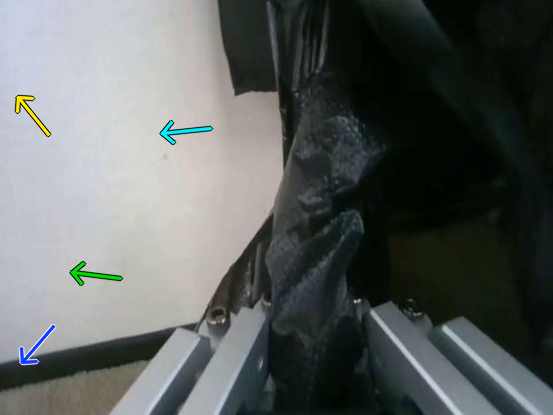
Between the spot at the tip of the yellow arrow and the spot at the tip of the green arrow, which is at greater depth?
the spot at the tip of the green arrow
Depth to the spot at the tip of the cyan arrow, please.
379 millimeters
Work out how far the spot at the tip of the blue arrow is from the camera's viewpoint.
551 millimeters
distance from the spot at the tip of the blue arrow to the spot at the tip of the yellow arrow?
445 millimeters
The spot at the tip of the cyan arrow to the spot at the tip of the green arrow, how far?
261 millimeters
